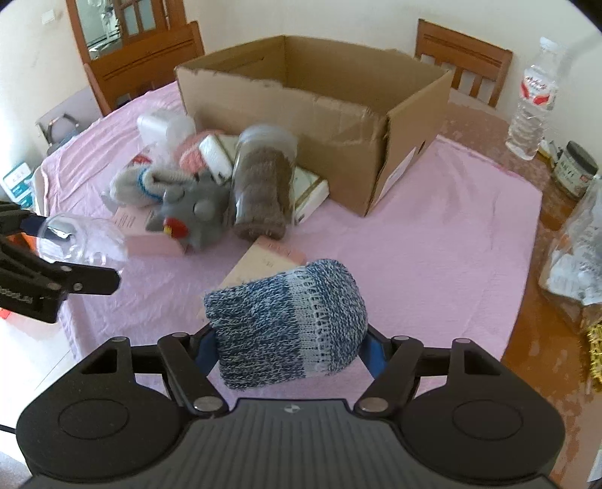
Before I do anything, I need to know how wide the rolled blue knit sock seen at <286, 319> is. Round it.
0.05 m
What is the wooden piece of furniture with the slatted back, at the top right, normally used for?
Sitting on
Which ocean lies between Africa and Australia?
The Indian Ocean lies between Africa and Australia.
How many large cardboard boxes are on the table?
One
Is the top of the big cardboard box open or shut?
Open
